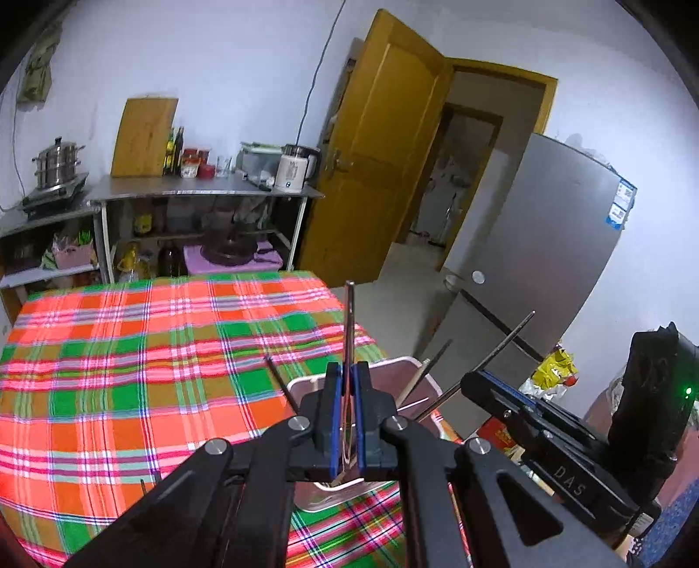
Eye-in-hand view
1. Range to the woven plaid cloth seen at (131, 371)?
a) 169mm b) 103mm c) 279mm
c
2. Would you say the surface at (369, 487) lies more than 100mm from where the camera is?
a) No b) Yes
b
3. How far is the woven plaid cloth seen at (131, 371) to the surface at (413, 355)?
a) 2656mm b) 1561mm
b
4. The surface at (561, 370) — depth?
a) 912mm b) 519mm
a
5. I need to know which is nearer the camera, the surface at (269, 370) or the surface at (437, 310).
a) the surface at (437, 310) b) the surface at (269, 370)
b
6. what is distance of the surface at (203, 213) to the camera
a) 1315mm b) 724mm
a
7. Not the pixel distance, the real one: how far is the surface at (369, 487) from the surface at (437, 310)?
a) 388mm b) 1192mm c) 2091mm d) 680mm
c
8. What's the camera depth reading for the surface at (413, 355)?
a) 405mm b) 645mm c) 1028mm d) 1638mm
d
